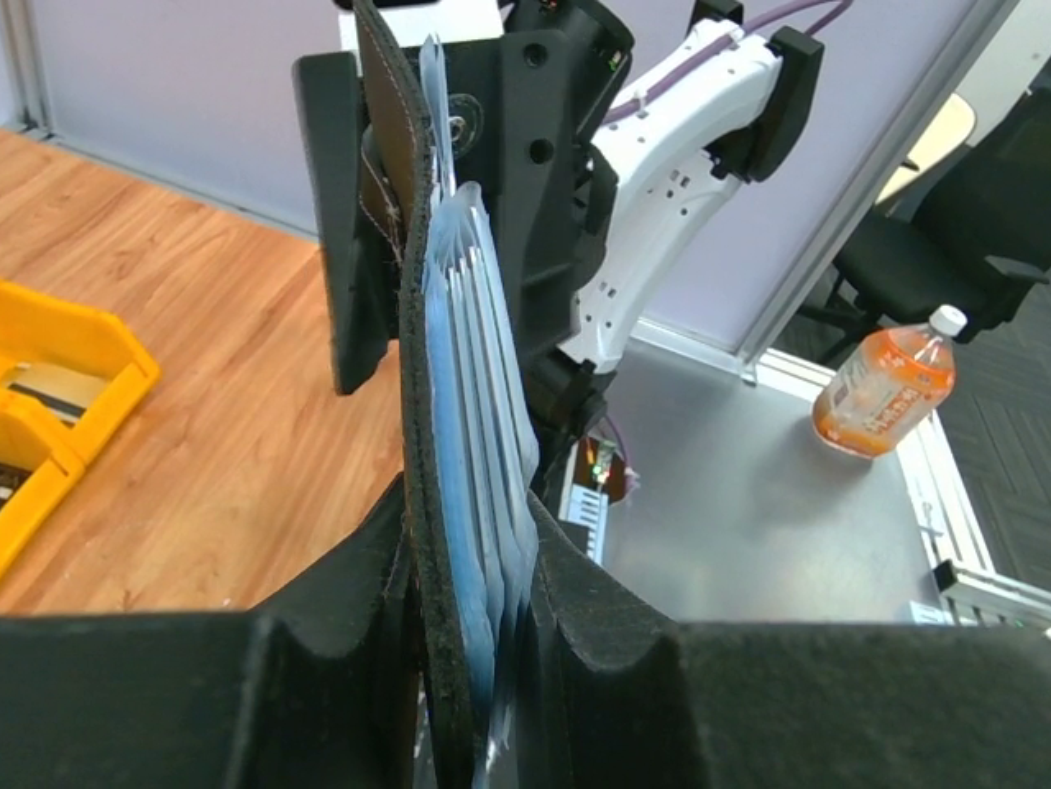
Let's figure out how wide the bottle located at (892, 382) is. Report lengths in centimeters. Around 10.6 centimeters, I'd say.
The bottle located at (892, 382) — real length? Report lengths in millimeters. I make the bottle located at (892, 382) about 204 millimeters.
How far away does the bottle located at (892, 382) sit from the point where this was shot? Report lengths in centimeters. Maybe 79.2 centimeters.
